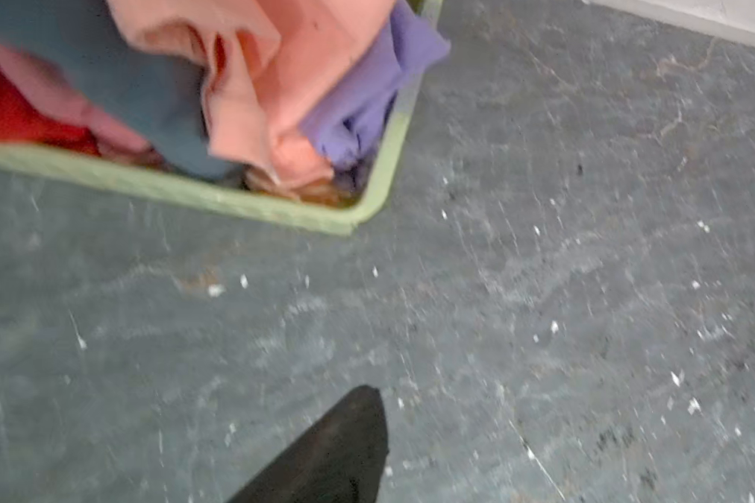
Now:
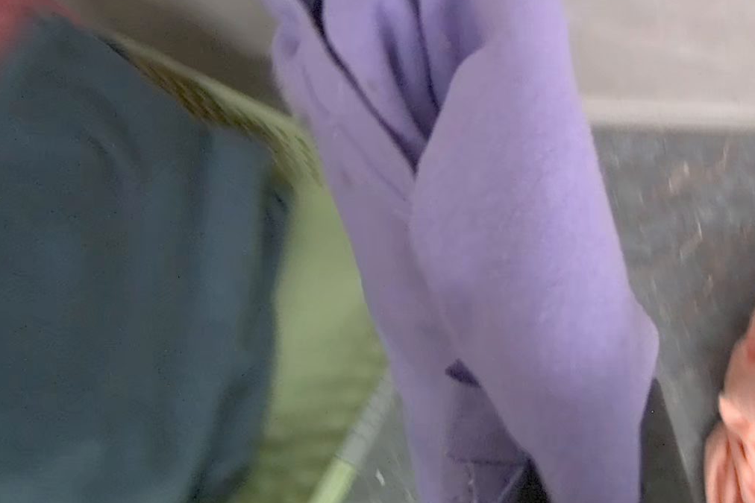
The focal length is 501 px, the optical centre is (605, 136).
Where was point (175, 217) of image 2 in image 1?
out of view
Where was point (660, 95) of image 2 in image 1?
out of view
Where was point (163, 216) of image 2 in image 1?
out of view
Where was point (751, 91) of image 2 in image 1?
[739, 1]
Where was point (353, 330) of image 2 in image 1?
hidden
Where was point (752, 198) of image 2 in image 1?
[727, 97]
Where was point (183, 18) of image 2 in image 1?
out of view
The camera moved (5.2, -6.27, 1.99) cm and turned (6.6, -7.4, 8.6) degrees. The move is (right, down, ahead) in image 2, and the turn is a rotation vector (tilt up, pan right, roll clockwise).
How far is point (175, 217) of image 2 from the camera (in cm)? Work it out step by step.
Same point in image 1: out of view, so can't triangulate
Depth ≈ 28.5 cm
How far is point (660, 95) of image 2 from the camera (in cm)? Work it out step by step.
Same point in image 1: out of view, so can't triangulate
Depth ≈ 55.2 cm
